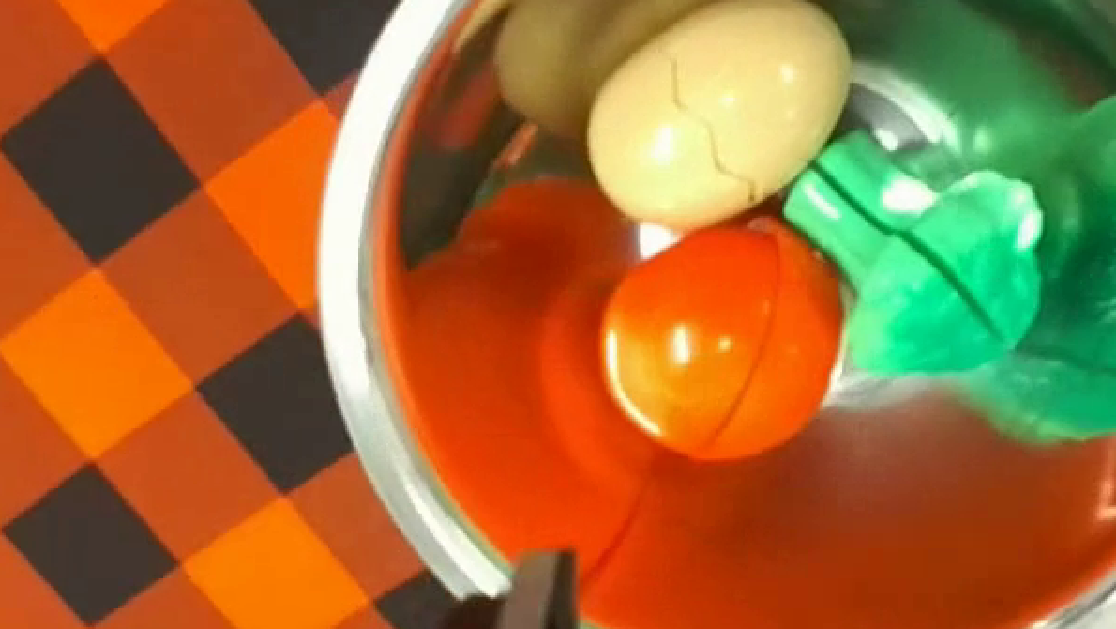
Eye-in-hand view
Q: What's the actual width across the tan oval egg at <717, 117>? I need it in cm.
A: approx. 4.4 cm
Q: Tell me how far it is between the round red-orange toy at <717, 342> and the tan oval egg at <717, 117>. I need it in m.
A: approx. 0.052 m
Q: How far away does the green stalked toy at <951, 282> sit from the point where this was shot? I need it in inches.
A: approx. 12.2 in
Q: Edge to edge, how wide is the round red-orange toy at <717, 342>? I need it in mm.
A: approx. 59 mm
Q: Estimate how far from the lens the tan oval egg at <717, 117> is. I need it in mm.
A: approx. 303 mm
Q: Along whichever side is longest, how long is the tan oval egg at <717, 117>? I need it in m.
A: approx. 0.064 m
